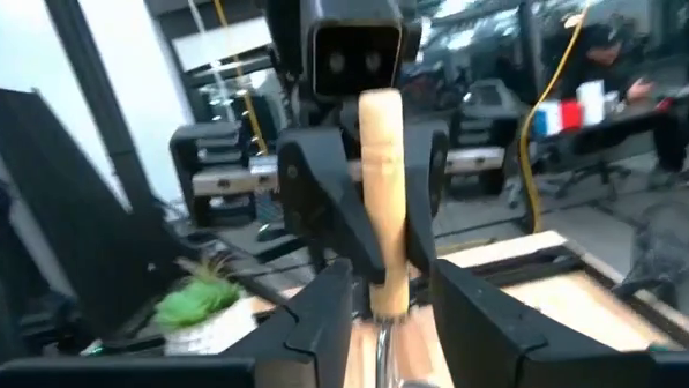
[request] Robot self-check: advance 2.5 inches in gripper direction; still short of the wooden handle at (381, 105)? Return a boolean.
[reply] false
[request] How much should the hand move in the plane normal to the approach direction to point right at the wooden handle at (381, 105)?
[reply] 0.1 inches to the left and 1.7 inches up
